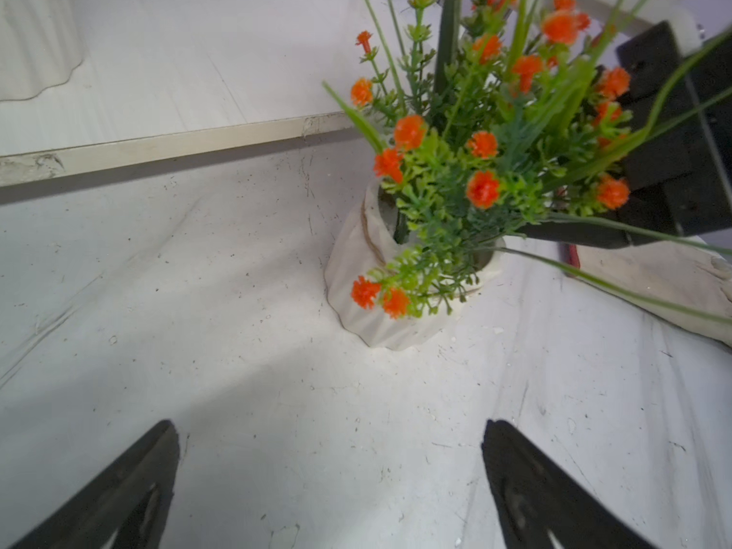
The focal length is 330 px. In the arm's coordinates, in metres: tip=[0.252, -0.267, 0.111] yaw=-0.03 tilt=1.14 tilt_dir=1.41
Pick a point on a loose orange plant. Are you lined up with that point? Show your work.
Loose orange plant: at (383, 290)
Spot straight below the gripper: (287, 475)
Error right in the picture ~ 0.019 m
Error up in the picture ~ 0.052 m
Picture right, in the arm's axes = (cos(yaw), sin(yaw)) = (cos(-0.03), sin(-0.03)) = (1.000, -0.030)
Picture up, in the arm's axes = (-sin(yaw), cos(yaw)) = (0.030, 1.000)
Move = error right * picture right + error up * picture up = 0.019 * (1.000, -0.030) + 0.052 * (0.030, 1.000) = (0.021, 0.051) m
New position = tip + move = (0.252, -0.267) + (0.021, 0.051) = (0.273, -0.216) m
Distance to move = sqrt(0.021**2 + 0.051**2) = 0.055 m
Lined up (within 0.02 m)? 0.055 >= 0.02, so no
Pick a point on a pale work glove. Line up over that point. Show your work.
Pale work glove: at (694, 296)
Spot straight below the gripper: (287, 475)
Error right in the picture ~ 0.388 m
Error up in the picture ~ 0.149 m
Picture right, in the arm's axes = (cos(yaw), sin(yaw)) = (cos(-0.03), sin(-0.03)) = (1.000, -0.030)
Picture up, in the arm's axes = (-sin(yaw), cos(yaw)) = (0.030, 1.000)
Move = error right * picture right + error up * picture up = 0.388 * (1.000, -0.030) + 0.149 * (0.030, 1.000) = (0.392, 0.137) m
New position = tip + move = (0.252, -0.267) + (0.392, 0.137) = (0.644, -0.130) m
Distance to move = sqrt(0.392**2 + 0.137**2) = 0.415 m
Lined up before moving (within 0.02 m)? 0.415 >= 0.02, so no
